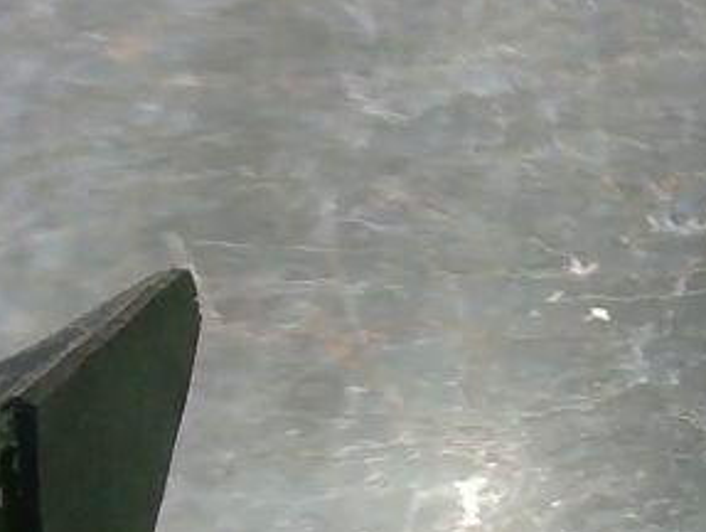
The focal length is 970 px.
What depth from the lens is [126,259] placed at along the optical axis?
0.588 m

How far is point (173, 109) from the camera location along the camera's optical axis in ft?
1.983

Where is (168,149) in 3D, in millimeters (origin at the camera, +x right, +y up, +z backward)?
(-111, 72, -598)

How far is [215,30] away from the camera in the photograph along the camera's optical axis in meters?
0.606

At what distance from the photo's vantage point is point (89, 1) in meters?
0.661

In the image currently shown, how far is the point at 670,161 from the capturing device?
459mm

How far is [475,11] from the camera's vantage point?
1.732 ft

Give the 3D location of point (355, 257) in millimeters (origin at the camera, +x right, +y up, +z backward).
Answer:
(2, 5, -523)

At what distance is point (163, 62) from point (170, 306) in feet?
1.643

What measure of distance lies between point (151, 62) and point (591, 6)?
0.932 ft

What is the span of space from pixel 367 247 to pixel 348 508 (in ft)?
0.436

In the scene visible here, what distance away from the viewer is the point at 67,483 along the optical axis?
0.110m

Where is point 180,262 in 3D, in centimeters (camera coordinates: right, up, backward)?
(-9.7, 0.3, -57.2)

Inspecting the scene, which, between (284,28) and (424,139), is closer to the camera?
(424,139)

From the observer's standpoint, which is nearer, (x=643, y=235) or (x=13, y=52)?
(x=643, y=235)

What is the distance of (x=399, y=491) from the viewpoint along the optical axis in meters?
0.482

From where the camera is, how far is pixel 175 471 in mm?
540

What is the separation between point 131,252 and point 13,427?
502 mm

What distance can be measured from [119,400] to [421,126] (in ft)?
1.368

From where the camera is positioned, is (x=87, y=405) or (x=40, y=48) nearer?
(x=87, y=405)

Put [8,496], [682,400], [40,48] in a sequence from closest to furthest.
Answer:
[8,496] < [682,400] < [40,48]

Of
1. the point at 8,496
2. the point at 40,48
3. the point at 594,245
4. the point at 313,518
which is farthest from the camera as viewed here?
the point at 40,48

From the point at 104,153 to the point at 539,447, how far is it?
331 mm
